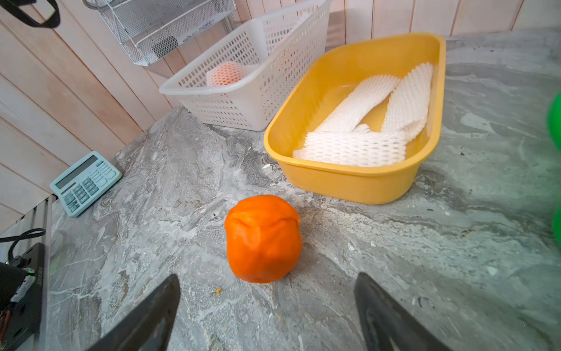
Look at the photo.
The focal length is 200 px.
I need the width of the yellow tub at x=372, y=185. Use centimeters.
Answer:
About 16.5 cm.
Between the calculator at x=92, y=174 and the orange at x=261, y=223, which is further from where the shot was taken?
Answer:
The calculator.
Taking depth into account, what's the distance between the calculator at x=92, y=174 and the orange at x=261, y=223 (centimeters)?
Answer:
About 51.6 cm.
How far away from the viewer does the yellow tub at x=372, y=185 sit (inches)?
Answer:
About 6.7 in.
